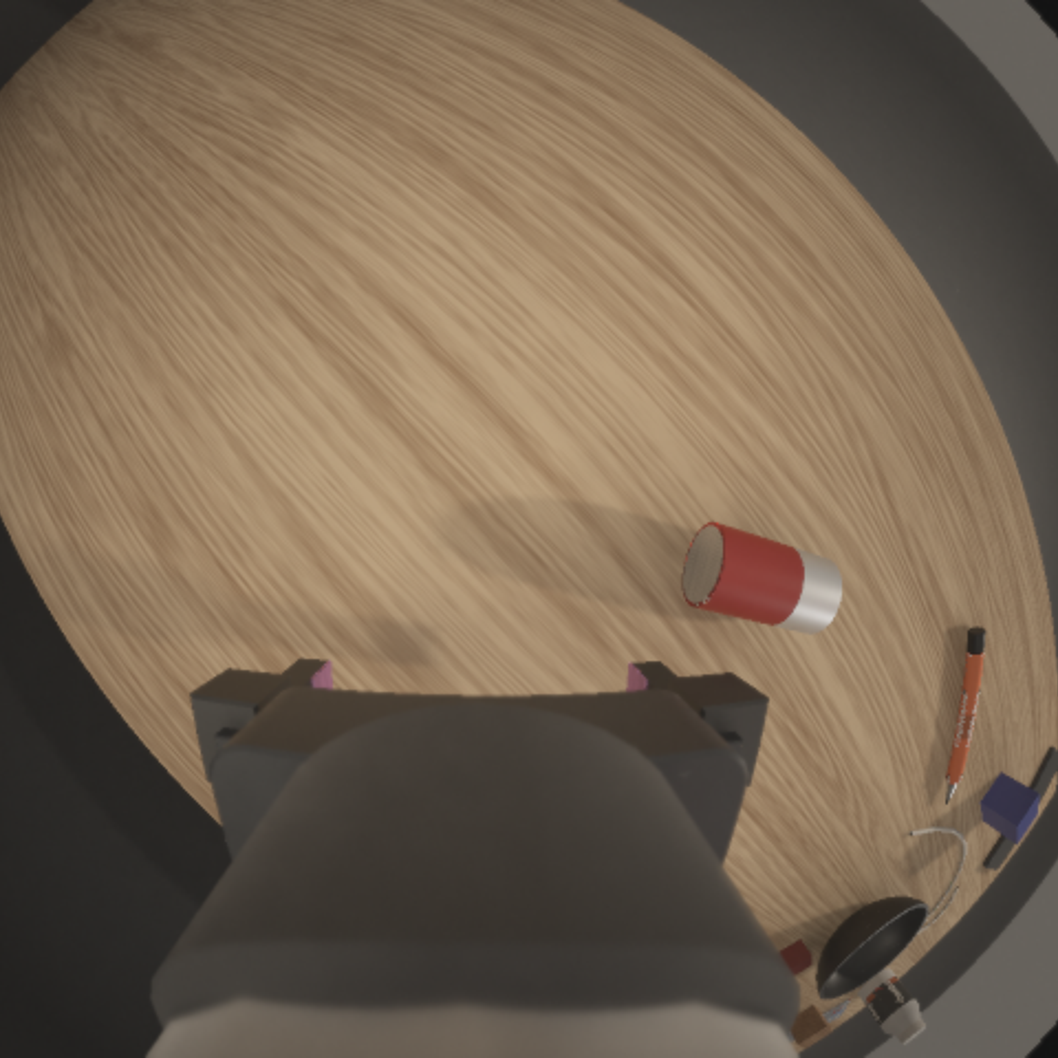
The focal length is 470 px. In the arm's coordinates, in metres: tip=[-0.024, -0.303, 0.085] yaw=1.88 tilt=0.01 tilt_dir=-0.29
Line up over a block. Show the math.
Block: at (794, 955)
Going straight down, the gripper lands at: (480, 662)
Offset right in the image ≈ 0.227 m
Offset up in the image ≈ -0.249 m
Image right, in the arm's axes = (cos(yaw), sin(yaw)) = (cos(1.88), sin(1.88)) = (-0.304, 0.953)
Image up, in the arm's axes = (-sin(yaw), cos(yaw)) = (-0.953, -0.304)
Move = offset right × image right + offset up × image up = 0.227 × (-0.304, 0.953) + (-0.249) × (-0.953, -0.304) = (0.168, 0.292) m
Goal = tip + move = (-0.024, -0.303) + (0.168, 0.292) = (0.144, -0.011) m
Distance to move = √(0.168² + 0.292²) = 0.337 m
Lined up before the move (within 0.02 m)? 0.337 ≥ 0.02, so no
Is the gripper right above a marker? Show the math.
Marker: at (966, 708)
Going straight down, the gripper lands at: (480, 662)
Offset right in the image ≈ 0.317 m
Offset up in the image ≈ -0.060 m
Image right, in the arm's axes = (cos(yaw), sin(yaw)) = (cos(1.88), sin(1.88)) = (-0.304, 0.953)
Image up, in the arm's axes = (-sin(yaw), cos(yaw)) = (-0.953, -0.304)
Move = offset right × image right + offset up × image up = 0.317 × (-0.304, 0.953) + (-0.060) × (-0.953, -0.304) = (-0.039, 0.320) m
Goal = tip + move = (-0.024, -0.303) + (-0.039, 0.320) = (-0.063, 0.017) m
Distance to move = √((-0.039)² + 0.320²) = 0.322 m
Lined up (within 0.02 m)? 0.322 ≥ 0.02, so no
